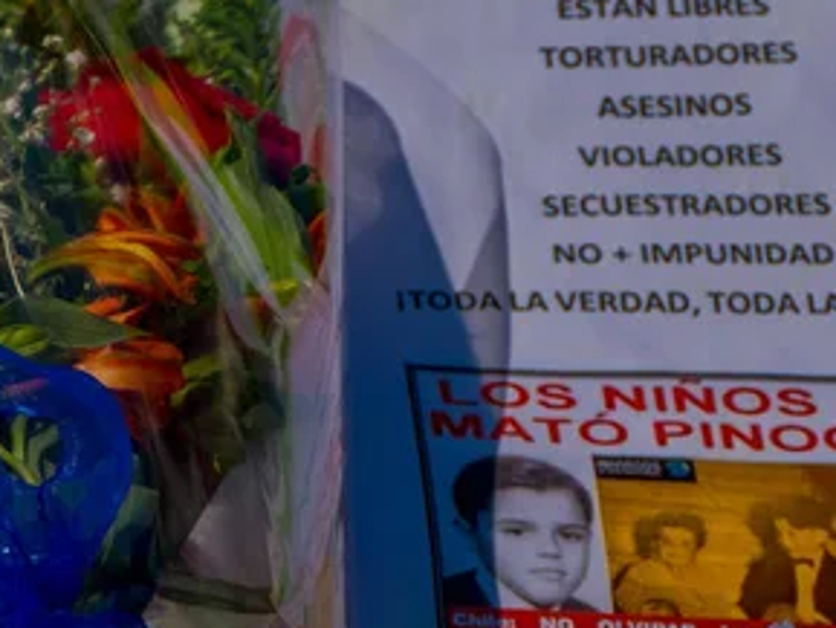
[request] Compute the norm of the vector from the printed white paper sign near [718, 328] to the red carnation near [195, 96]. Tell me briefly.
[reply] Roughly 7 in in a straight line.
